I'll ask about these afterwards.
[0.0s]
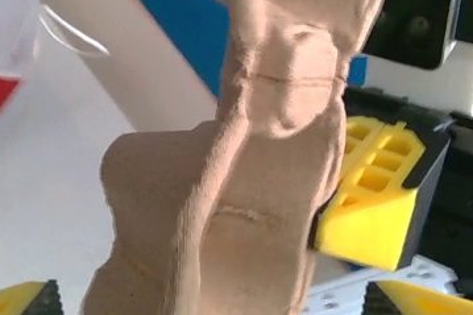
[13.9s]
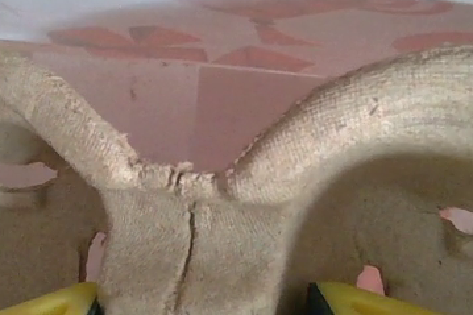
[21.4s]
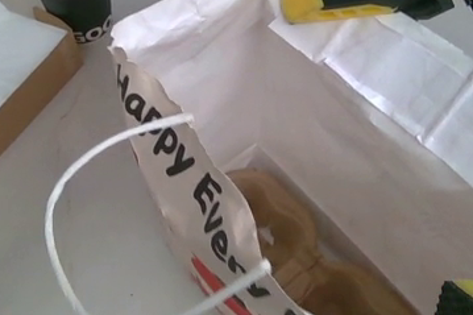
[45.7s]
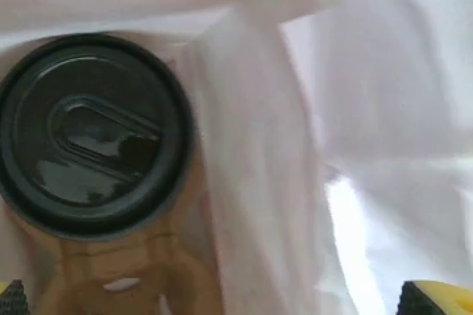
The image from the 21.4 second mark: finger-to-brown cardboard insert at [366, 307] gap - 33 cm.
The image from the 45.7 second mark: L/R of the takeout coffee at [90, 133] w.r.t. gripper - Left.
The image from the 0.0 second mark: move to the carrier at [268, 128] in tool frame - 1 cm right, 2 cm up, 4 cm forward.
